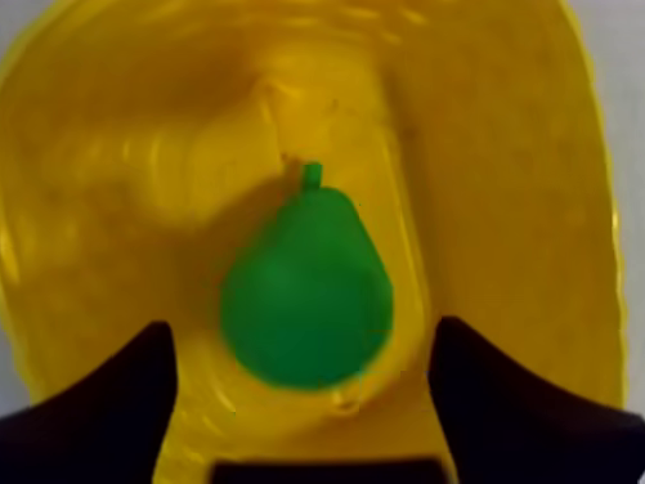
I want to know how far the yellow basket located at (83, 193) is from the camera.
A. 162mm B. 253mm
A
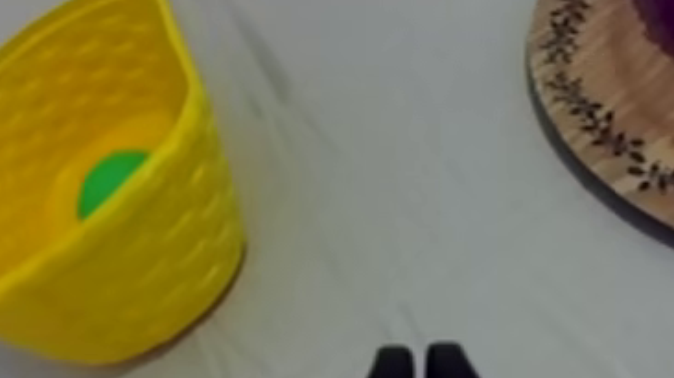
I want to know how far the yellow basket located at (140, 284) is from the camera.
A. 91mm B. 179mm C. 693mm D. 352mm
D
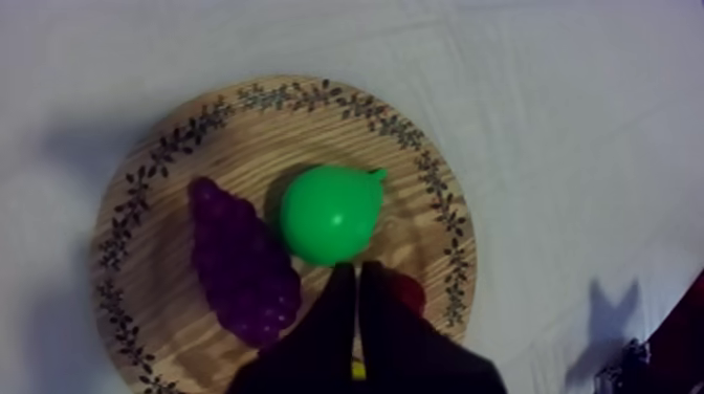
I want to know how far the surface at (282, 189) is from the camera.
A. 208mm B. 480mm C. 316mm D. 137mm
C
